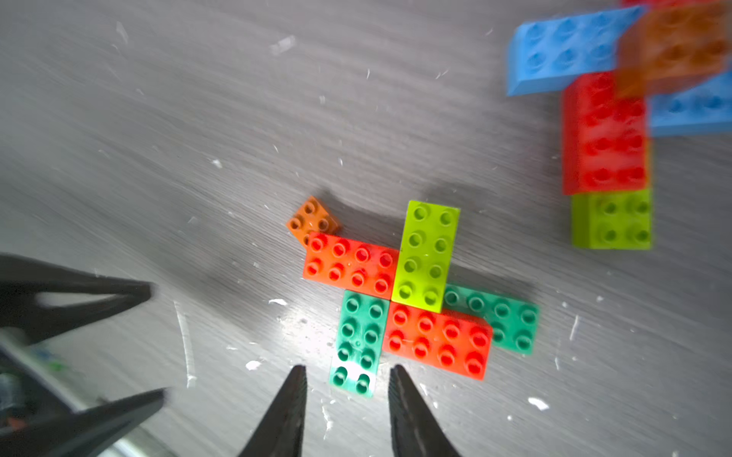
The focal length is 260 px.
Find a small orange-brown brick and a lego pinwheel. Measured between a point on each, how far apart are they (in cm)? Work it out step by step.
Small orange-brown brick: at (310, 219), depth ≈ 20.2 cm
Lego pinwheel: at (411, 300), depth ≈ 15.8 cm
Difference across the image ≈ 8.4 cm
Depth difference = 20.2 - 15.8 = 4.4 cm
Distance = √(difference across the image² + depth difference²) = √(8.4² + 4.4²) = 9.5 cm
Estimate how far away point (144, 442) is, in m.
0.261
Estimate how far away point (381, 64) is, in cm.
21.1
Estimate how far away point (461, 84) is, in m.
0.196
